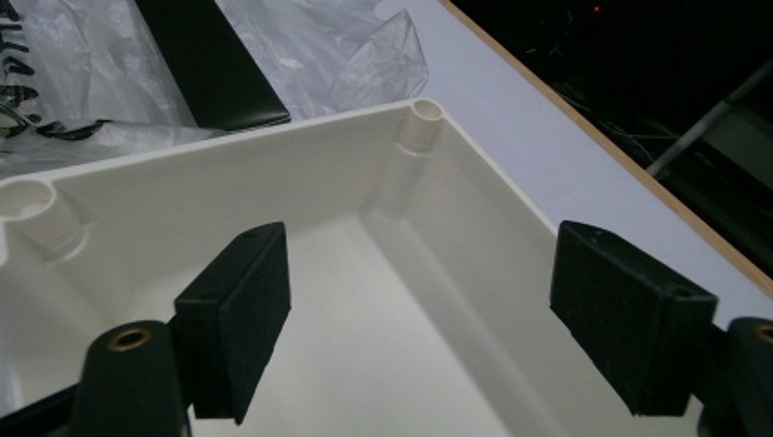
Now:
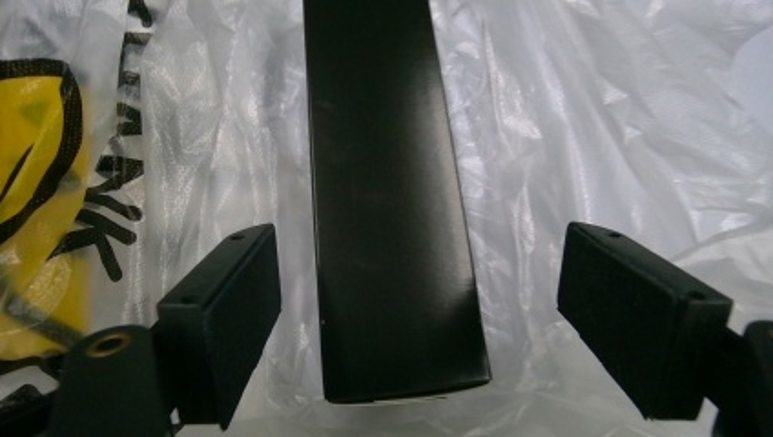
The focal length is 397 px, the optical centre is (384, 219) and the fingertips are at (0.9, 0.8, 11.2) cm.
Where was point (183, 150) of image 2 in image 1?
[68, 68]
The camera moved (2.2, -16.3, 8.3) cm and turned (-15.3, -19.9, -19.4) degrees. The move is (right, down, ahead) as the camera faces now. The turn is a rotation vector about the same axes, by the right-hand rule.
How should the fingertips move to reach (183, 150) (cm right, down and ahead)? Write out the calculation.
In image 1: (68, 68)
Lens distortion: small
With the camera's turn undone = (68, 68) rotated by (15.3, 19.9, 19.4) degrees = (296, -107)
Disparity in y = -107 - 150 = -257 px
Pixels from centre = -107 - 219 = -326 px
Depth = (focal length * move down - pixels from centre * move ahead) / disparity = (397 * (-16.3) - (-326) * 8.3) / (-257) = (-6471.1 - (-2705.8)) / (-257) = -3765.3 / (-257) = 14.7 cm
Right of the camera = (x - centre x) * depth / focal length = (183 - 384) * 14.7 / 397 = -7.4 cm
Down from the camera = (y - centre y) * depth / focal length = (150 - 219) * 14.7 / 397 = -2.6 cm
From the fingertips = (right, down, depth) - fingertips = (-7.4, -2.6, 14.7) - (0.9, 0.8, 11.2) = (-8.3, -3.4, 3.5) cm
Is that point where the fingertips would close? no
